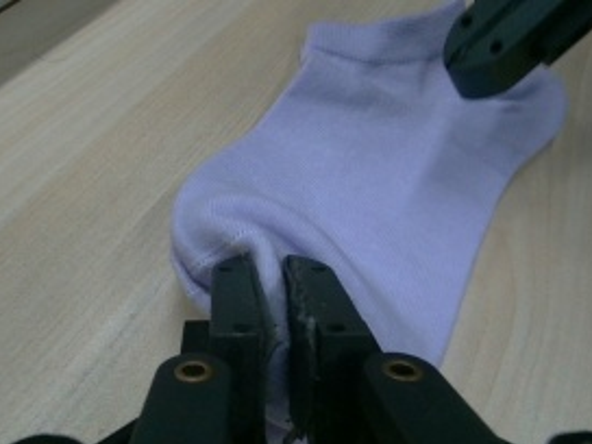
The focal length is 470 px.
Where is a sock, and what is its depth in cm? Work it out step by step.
Pixel: (360, 181)
Edges: (254, 128), (460, 296)
Size in pixels = sqrt((460 - 254)^2 + (296 - 128)^2) = 266 px
Physical size ≈ 8.6 cm
Depth = focal length * physical size / size in pixels = 470 * 8.6 / 266 = 15.2 cm
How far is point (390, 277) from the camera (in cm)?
13.0
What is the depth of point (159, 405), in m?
0.061
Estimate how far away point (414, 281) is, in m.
0.131
